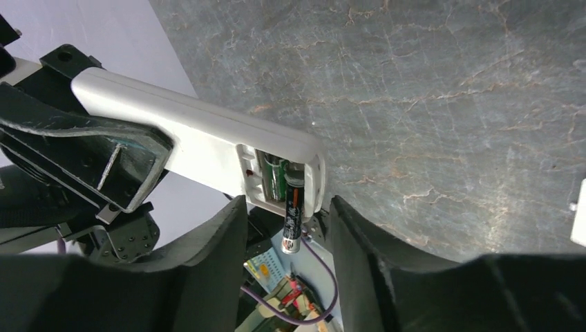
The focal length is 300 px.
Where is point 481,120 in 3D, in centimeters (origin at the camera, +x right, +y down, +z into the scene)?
(11.5, -2.8, 17.9)

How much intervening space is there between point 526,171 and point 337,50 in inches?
6.02

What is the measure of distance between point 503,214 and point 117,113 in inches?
9.73

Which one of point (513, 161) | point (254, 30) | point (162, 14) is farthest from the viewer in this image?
point (162, 14)

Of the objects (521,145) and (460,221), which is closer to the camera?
(521,145)

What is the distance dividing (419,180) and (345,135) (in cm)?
8.2

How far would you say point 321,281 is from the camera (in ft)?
2.33

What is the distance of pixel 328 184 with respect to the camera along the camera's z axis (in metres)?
0.39

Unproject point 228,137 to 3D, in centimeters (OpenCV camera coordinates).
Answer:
(-2.6, -1.2, 12.2)

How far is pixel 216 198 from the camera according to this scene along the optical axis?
82.8 centimetres

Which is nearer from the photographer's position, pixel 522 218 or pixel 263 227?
pixel 522 218

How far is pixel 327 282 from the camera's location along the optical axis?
2.227 feet

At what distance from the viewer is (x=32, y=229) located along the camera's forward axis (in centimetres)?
23.9

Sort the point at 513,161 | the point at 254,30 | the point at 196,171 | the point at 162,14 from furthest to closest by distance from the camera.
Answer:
1. the point at 162,14
2. the point at 254,30
3. the point at 513,161
4. the point at 196,171

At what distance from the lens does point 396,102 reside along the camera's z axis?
0.22 m

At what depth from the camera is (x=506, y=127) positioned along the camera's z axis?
0.17 m

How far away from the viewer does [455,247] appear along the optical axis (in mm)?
265

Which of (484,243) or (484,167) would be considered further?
(484,243)

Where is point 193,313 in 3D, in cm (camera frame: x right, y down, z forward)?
(-2.2, 3.3, 6.6)

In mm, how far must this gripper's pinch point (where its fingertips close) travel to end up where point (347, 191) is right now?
219

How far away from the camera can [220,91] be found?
0.49m

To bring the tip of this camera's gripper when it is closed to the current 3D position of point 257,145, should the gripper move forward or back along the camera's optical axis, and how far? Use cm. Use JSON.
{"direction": "back", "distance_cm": 3.1}

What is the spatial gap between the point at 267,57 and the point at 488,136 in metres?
0.23

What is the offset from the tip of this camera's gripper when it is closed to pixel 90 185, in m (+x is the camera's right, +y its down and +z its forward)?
(-0.119, -0.006, 0.029)

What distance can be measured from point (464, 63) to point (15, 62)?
0.921 ft

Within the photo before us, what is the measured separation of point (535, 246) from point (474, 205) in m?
0.04

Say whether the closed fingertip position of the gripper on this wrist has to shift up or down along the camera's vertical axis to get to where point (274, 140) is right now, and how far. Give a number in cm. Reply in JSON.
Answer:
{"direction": "up", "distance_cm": 2.7}
